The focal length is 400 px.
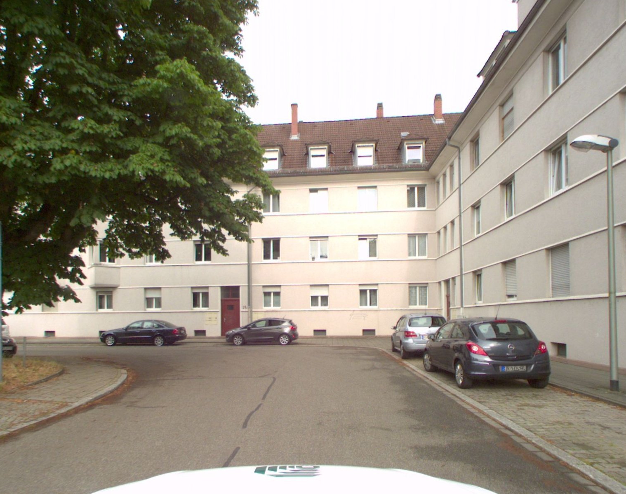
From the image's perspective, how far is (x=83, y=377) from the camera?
9112mm

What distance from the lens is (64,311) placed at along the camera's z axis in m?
25.5

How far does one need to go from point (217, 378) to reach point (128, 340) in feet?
46.6

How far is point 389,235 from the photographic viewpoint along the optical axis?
25574mm

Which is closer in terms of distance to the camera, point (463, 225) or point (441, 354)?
point (441, 354)

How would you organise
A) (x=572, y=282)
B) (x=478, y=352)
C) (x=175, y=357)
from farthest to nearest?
(x=175, y=357), (x=572, y=282), (x=478, y=352)

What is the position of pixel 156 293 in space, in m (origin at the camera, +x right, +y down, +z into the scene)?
(-10.38, 2.99, 25.61)

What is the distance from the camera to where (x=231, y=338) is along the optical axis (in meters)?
20.8

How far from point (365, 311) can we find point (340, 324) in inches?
67.8

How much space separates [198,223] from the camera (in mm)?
11997

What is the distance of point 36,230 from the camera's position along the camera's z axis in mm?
10934

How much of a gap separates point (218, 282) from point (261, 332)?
19.9 feet

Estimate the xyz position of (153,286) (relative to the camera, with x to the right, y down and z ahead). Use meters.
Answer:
(-10.53, 2.54, 25.50)

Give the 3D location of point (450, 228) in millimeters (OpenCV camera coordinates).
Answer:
(7296, -843, 22687)

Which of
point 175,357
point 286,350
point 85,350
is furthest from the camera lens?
point 85,350

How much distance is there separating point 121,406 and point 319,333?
18887 millimetres

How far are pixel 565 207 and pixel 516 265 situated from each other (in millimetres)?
3295

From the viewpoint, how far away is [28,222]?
35.5ft

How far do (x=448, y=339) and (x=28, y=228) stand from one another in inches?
447

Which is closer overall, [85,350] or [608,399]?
[608,399]

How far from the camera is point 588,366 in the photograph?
412 inches

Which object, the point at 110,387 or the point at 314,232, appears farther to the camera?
the point at 314,232

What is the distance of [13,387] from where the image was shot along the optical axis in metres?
7.43
